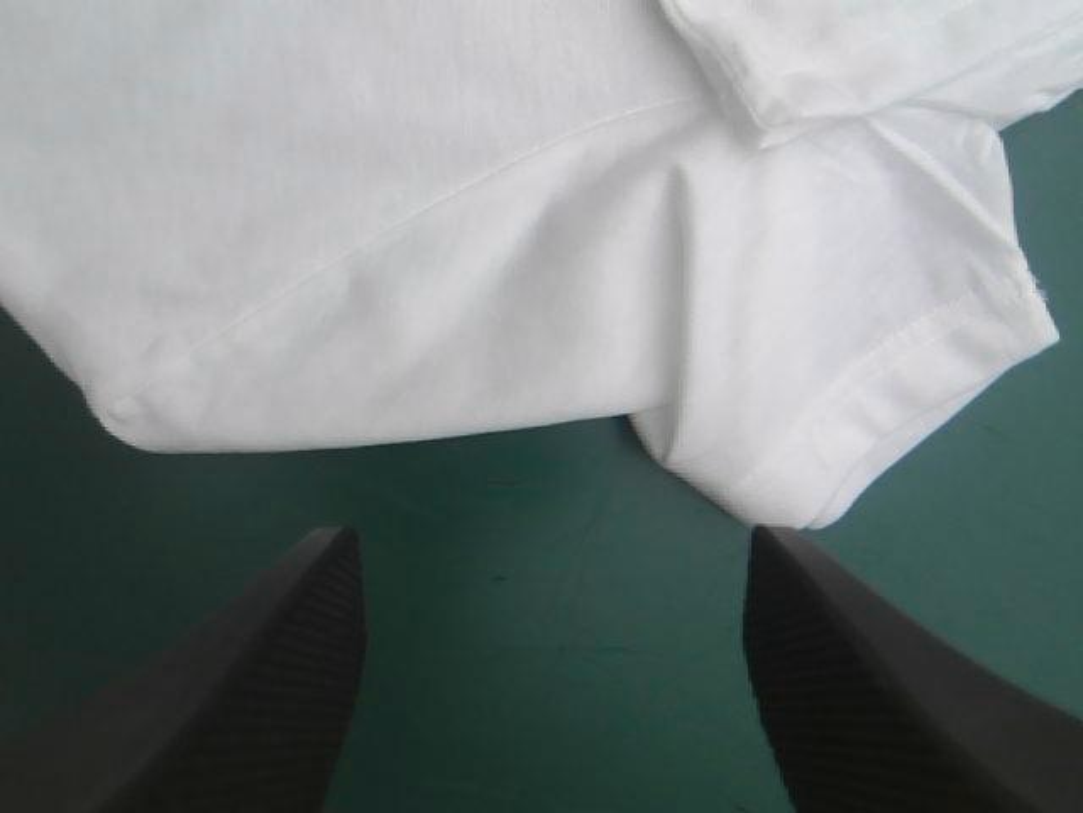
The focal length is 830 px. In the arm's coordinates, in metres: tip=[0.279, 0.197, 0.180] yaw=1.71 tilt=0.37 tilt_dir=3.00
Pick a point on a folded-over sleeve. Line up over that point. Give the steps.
Folded-over sleeve: pixel (796, 66)
Going straight down, the gripper lands at: (503, 485)
Error right in the image ≈ 0.069 m
Error up in the image ≈ 0.106 m
Image right, in the arm's axes = (cos(yaw), sin(yaw)) = (cos(1.71), sin(1.71)) = (-0.139, 0.990)
Image up, in the arm's axes = (-sin(yaw), cos(yaw)) = (-0.990, -0.139)
Move = error right × image right + error up × image up = 0.069 × (-0.139, 0.990) + 0.106 × (-0.990, -0.139) = (-0.115, 0.054) m
New position = tip + move = (0.279, 0.197) + (-0.115, 0.054) = (0.164, 0.251) m
Distance to move = √((-0.115)² + 0.054²) = 0.127 m
Already lined up (within 0.02 m)? 0.127 ≥ 0.02, so no
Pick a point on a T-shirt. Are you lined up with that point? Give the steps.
T-shirt: pixel (335, 221)
Going straight down, the gripper lands at: (503, 485)
Error right in the image ≈ -0.044 m
Error up in the image ≈ 0.067 m
Image right, in the arm's axes = (cos(yaw), sin(yaw)) = (cos(1.71), sin(1.71)) = (-0.139, 0.990)
Image up, in the arm's axes = (-sin(yaw), cos(yaw)) = (-0.990, -0.139)
Move = error right × image right + error up × image up = -0.044 × (-0.139, 0.990) + 0.067 × (-0.990, -0.139) = (-0.060, -0.053) m
New position = tip + move = (0.279, 0.197) + (-0.060, -0.053) = (0.219, 0.144) m
Distance to move = √((-0.060)² + (-0.053)²) = 0.080 m
Lined up (within 0.02 m)? 0.080 ≥ 0.02, so no
